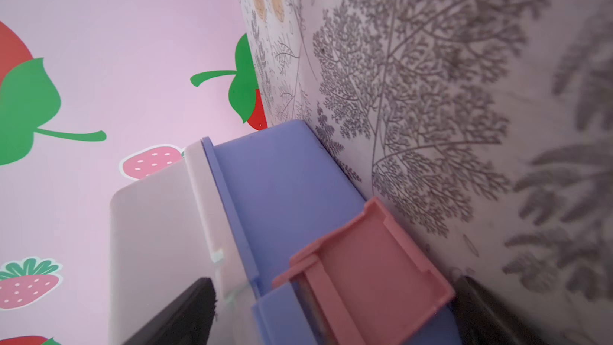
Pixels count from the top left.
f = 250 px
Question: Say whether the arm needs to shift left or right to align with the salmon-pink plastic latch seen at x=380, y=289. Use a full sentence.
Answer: Relative to my fingers, the salmon-pink plastic latch seen at x=380, y=289 is on my right.

